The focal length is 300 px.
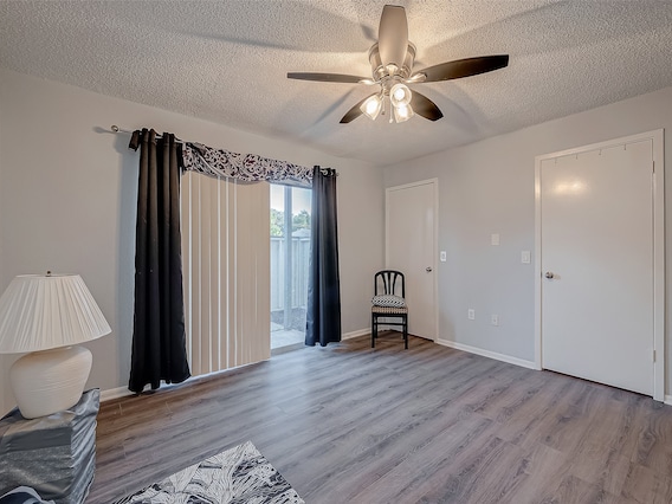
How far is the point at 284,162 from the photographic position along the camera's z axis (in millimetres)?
3273

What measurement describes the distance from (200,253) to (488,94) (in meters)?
2.76

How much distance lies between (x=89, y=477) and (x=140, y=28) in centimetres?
236

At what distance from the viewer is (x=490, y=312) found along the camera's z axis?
10.6 ft

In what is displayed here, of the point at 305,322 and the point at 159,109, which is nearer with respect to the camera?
the point at 159,109

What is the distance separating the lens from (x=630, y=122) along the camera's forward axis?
93.7 inches

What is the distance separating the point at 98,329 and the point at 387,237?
3.49m

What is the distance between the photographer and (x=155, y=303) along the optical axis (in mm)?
2403

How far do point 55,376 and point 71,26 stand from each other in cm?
184

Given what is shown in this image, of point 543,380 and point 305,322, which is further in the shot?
point 305,322

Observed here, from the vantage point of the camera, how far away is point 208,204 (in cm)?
282

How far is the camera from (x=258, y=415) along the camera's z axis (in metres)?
2.16

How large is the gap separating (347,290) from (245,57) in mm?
2800

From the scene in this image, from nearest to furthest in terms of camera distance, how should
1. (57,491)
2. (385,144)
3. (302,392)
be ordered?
(57,491), (302,392), (385,144)

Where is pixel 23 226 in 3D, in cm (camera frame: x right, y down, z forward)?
(-215, -17, 211)

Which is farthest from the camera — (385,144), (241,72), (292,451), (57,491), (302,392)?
(385,144)

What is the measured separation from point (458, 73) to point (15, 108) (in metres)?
2.90

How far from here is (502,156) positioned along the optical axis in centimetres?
313

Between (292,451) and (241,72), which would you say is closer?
(292,451)

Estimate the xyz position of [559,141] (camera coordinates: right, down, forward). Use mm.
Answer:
(2090, -1035, 2752)

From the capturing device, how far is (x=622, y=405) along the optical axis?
87.0 inches

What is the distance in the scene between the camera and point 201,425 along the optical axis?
205 centimetres

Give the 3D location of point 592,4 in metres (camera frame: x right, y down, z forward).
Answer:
(1.29, -1.24, 1.47)
